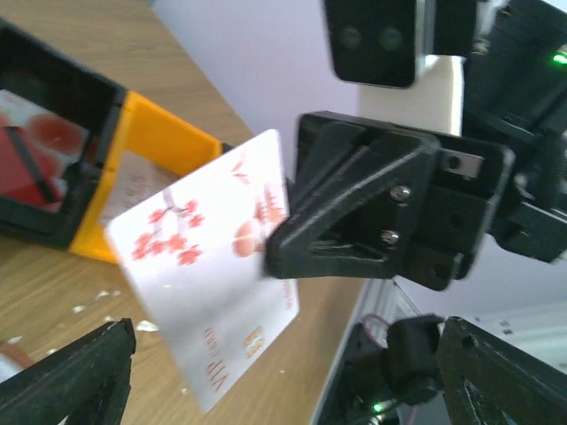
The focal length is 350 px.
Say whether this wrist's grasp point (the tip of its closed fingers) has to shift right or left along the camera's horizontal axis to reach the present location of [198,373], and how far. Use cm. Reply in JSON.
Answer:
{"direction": "left", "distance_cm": 2.7}

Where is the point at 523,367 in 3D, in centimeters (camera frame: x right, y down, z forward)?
(4.5, 2.8, 6.4)

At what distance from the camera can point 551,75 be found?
184 millimetres

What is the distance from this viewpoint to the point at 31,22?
0.433 metres

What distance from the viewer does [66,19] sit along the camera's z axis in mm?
482

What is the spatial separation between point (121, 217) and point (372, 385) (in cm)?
44.9

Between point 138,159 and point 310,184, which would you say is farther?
point 138,159

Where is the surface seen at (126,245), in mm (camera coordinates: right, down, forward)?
(-34, 6, 75)

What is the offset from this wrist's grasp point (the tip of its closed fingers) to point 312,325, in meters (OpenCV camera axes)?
(0.042, 0.122, 0.403)

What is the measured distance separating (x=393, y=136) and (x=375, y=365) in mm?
379

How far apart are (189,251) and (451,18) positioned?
0.124 m

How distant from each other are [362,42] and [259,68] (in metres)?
0.576

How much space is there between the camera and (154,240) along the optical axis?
0.081 meters

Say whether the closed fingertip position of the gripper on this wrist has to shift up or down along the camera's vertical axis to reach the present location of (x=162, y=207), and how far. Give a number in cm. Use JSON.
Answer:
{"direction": "up", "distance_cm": 3.6}

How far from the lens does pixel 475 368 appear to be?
77 mm

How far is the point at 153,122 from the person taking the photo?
0.396 meters

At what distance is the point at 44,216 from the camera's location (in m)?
0.278

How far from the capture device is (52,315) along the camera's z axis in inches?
11.09

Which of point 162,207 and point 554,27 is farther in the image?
point 554,27

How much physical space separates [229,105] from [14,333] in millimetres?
522

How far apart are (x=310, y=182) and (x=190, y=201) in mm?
58

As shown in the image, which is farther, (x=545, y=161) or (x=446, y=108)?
(x=545, y=161)

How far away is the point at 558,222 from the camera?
0.216 m

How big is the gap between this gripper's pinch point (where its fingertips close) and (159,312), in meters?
0.034

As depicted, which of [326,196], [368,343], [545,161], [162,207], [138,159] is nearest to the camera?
[162,207]

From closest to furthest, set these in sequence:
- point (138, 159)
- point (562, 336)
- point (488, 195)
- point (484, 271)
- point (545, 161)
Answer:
point (488, 195) < point (545, 161) < point (562, 336) < point (138, 159) < point (484, 271)

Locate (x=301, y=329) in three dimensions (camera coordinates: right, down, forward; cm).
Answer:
(2.7, 15.6, 47.7)
